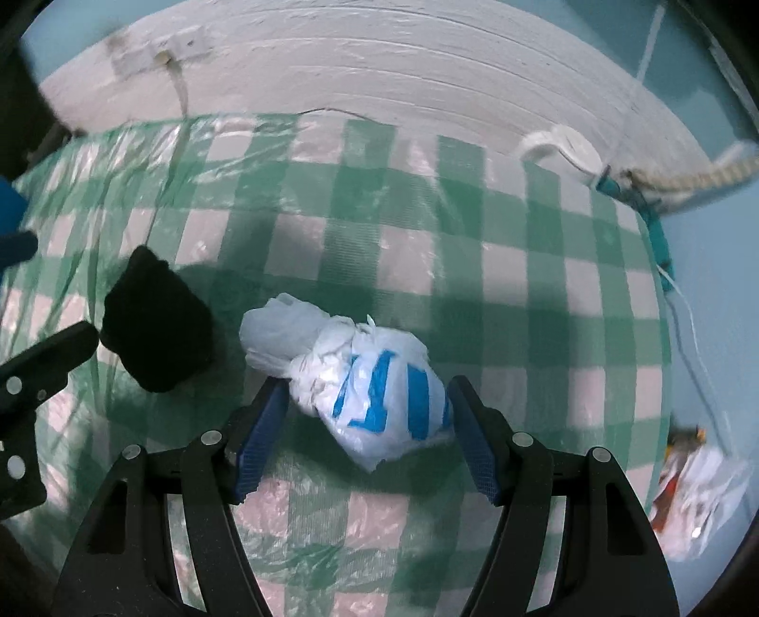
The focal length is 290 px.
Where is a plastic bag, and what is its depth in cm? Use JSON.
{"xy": [370, 382], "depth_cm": 9.3}
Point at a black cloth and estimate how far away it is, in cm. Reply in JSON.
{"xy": [156, 326], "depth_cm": 10.3}
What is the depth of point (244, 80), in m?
0.483
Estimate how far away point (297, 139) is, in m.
0.151
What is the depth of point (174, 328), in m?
0.108
